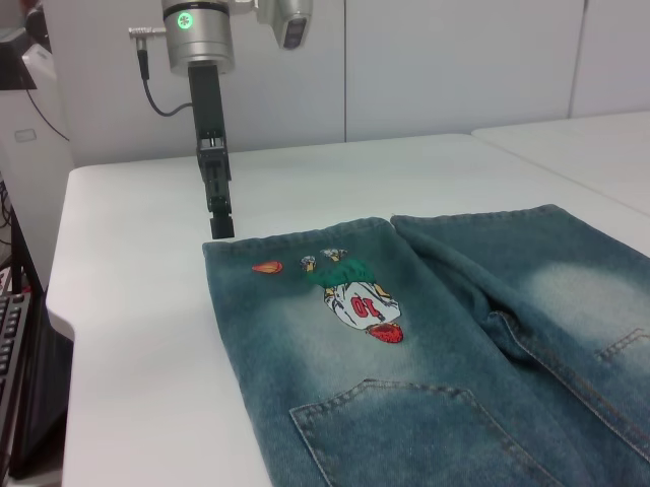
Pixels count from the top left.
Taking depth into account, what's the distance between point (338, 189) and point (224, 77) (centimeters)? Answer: roughly 25.0 centimetres
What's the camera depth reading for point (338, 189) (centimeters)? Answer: It's about 75.8 centimetres away.
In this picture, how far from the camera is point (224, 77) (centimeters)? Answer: Roughly 86.1 centimetres.
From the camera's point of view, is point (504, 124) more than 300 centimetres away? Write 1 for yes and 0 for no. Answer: 0
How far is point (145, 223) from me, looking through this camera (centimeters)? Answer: That's 67.0 centimetres.
